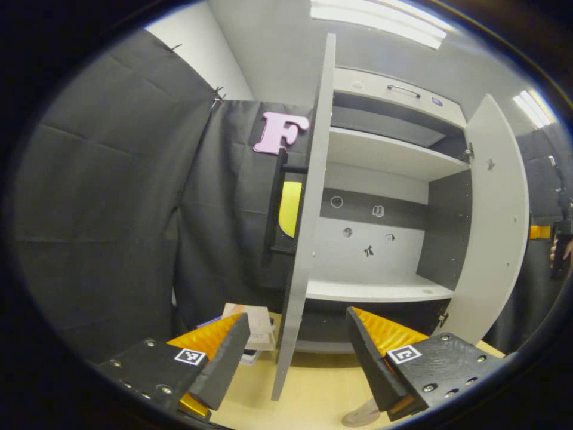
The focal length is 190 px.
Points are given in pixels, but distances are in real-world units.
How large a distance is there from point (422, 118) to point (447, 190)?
31.3cm

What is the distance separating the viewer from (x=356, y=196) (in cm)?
69.2

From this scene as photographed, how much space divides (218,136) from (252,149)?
0.838ft

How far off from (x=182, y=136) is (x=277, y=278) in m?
1.123

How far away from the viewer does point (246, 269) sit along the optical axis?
1.060 m

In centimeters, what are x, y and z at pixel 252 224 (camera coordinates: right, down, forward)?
(-19.5, 6.4, 108.9)

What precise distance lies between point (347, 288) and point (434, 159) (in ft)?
1.703

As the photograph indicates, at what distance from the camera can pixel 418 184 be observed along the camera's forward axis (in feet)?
2.171

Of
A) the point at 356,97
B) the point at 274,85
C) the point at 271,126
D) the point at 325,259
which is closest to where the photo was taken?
the point at 356,97

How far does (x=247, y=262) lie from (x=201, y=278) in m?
0.317

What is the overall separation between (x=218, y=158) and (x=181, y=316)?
1241 millimetres

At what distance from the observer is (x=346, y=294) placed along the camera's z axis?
444mm

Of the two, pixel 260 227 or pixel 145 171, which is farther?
pixel 260 227

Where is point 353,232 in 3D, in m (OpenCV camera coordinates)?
(0.254, 0.075, 0.688)

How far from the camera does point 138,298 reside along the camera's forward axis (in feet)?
2.247

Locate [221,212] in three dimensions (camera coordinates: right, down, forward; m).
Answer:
(-0.383, -0.015, 1.072)

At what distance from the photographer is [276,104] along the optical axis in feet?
3.966

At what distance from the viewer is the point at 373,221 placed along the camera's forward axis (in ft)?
2.231

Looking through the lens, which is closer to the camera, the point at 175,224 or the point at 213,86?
the point at 175,224

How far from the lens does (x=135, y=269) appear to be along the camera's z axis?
2.292 feet

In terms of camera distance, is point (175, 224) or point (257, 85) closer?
point (175, 224)

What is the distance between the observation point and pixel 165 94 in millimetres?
696

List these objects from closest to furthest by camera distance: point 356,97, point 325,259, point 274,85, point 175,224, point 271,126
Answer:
point 356,97 → point 325,259 → point 175,224 → point 271,126 → point 274,85
